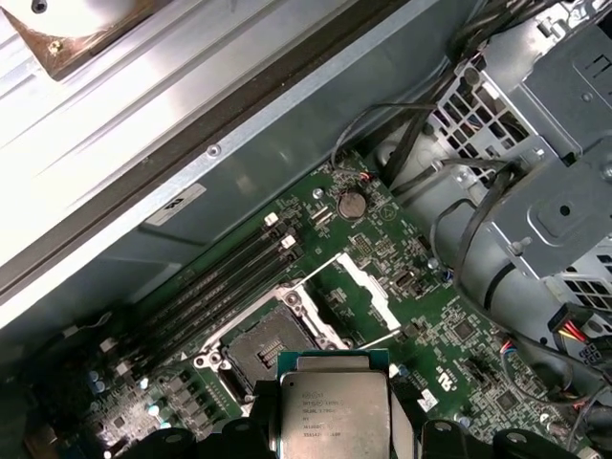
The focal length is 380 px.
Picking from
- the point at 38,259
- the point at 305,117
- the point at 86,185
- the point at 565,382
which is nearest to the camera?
the point at 38,259

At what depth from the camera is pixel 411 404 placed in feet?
0.421

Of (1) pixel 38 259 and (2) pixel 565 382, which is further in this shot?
(2) pixel 565 382

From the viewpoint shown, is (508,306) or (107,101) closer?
(508,306)

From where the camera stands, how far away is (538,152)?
0.214 m

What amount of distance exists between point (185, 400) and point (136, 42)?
30.0 cm

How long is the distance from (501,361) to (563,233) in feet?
0.352

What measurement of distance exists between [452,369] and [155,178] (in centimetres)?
24.3

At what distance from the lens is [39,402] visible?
0.271 metres

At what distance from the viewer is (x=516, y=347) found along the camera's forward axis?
0.930ft

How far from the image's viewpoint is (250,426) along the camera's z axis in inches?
4.33

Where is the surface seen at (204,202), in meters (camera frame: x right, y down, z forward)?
(-0.054, -0.017, 0.201)

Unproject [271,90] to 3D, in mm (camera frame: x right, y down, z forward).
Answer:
(-13, -54, 142)

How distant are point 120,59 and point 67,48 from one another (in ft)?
0.146

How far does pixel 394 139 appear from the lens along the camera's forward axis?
30.7 centimetres

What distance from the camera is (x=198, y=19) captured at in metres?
0.329

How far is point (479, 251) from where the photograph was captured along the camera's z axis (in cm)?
29.1

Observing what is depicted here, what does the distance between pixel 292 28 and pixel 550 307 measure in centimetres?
31.2

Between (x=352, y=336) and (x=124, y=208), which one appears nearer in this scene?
(x=124, y=208)

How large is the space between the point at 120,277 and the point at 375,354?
162 millimetres

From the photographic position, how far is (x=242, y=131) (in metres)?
0.141

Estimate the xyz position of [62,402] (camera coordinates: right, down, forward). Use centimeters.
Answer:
(-18.2, 12.5, 27.9)

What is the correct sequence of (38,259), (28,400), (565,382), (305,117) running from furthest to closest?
(565,382) → (28,400) → (305,117) → (38,259)
